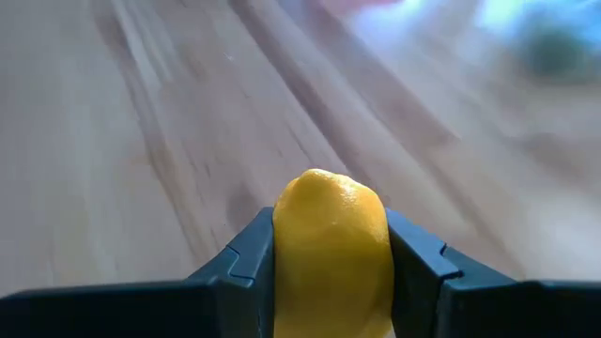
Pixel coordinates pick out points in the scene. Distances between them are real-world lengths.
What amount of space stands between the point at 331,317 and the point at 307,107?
0.152 meters

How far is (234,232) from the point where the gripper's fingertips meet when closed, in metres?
0.063

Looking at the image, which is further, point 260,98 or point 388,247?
point 260,98

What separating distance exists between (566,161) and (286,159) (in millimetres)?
206

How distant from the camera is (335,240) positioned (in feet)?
0.263

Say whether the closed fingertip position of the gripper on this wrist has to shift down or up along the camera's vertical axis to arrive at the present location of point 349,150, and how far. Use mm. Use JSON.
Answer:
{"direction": "up", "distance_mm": 31}

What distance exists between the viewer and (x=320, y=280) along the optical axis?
79 millimetres

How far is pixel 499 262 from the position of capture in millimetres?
165

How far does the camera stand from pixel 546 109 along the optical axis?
0.836 ft

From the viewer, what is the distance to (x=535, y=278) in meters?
0.163

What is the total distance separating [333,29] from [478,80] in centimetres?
13.3

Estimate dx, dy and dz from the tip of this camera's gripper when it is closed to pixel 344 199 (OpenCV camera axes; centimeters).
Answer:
(0.0, -1.0, -2.3)

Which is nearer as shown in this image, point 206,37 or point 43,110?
point 43,110

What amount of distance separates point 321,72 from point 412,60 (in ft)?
0.287

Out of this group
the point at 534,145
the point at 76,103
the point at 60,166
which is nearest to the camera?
the point at 60,166

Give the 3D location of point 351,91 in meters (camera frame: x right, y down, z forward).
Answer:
(0.034, -0.058, 0.226)

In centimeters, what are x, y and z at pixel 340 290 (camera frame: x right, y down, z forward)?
(0.9, 3.1, 7.9)

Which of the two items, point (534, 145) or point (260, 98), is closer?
point (260, 98)

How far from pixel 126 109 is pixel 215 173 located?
7.2 cm

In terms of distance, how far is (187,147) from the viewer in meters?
0.175

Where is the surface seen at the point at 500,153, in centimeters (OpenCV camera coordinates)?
(13.7, -1.2, 21.5)

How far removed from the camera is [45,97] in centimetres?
18.0

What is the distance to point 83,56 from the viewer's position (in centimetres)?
20.4

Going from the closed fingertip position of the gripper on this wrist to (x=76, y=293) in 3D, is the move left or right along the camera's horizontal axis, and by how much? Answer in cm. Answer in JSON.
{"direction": "left", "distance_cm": 3.7}

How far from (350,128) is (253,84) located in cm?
7.4

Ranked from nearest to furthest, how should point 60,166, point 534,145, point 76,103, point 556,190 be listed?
point 60,166
point 76,103
point 556,190
point 534,145

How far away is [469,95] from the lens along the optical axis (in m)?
0.248
